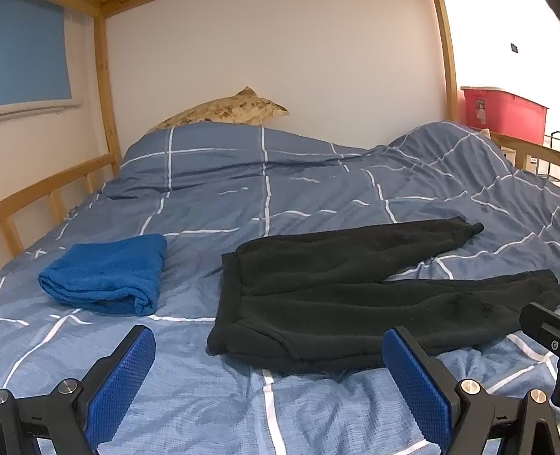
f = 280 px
Tell me the distance between the camera and the blue checked duvet located at (263, 432). Round it.
19 centimeters or so.
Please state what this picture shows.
The picture shows a bed with a blue, white-lined cover on which a dark garment and a bright blue cloth are lying, with parts of a black and blue gripper in the foreground.
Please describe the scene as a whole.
A bed with a wooden frame is covered by a rumpled blue cover with white lines, and a dark long-sleeved garment and a bright blue cloth rest on top of it. A pale wall stands behind the bed, with a blue panel at the upper left and a red container at the right. Black gripper parts with blue pads extend into the view from the bottom and the right edge.
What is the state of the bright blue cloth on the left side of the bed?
Folded
How much is the distance from the folded blue towel located at (108, 274) to the spot at (233, 76)? Round it.
Straight line: 119 centimeters.
Estimate the real-world distance between the blue checked duvet located at (263, 432) and the point located at (226, 112). Round it.
roughly 105 centimeters
